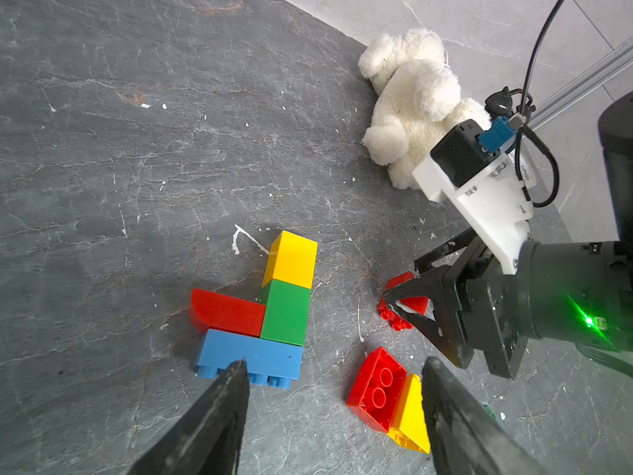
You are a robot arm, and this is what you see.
Am I to the right of the plush toy at x=419, y=109, meaning I should slide left?
No

How far to go forward till I'm level with the yellow brick at x=292, y=251, in centimeters?
11.7

how much do we shift the wrist sideways to center the fingers on the green brick at x=284, y=297
In centimeters, please.
left by 3.7

distance camera the green brick at x=284, y=297
In centimeters, please.
19.3

